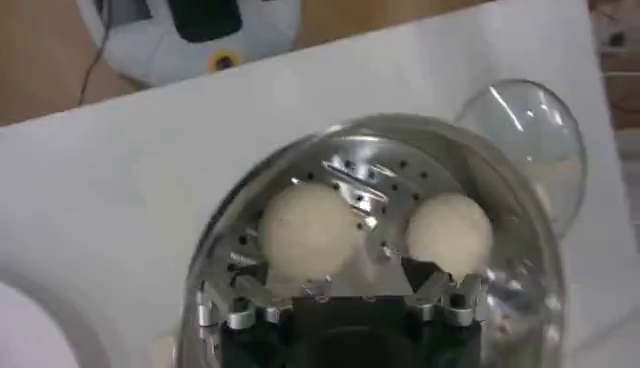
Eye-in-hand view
- Tell which is farther away: the spot at 89,261 or the steamer seen at 420,130. Use a full sentence.
- Out of the spot at 89,261 and the steamer seen at 420,130, the one further from the camera is the spot at 89,261.
- I'm checking: the spot at 566,80 further than 90 centimeters from the camera?
- No.
- I'd like the distance from the camera to the spot at 329,225. Answer in centimeters. Use a full sentence.
- The z-distance from the camera to the spot at 329,225 is 23.1 centimeters.
- How much is the distance from the spot at 348,140 to the steamer seen at 420,130, in centimeters? Use a full sentence.
- The Euclidean distance from the spot at 348,140 to the steamer seen at 420,130 measures 6.7 centimeters.
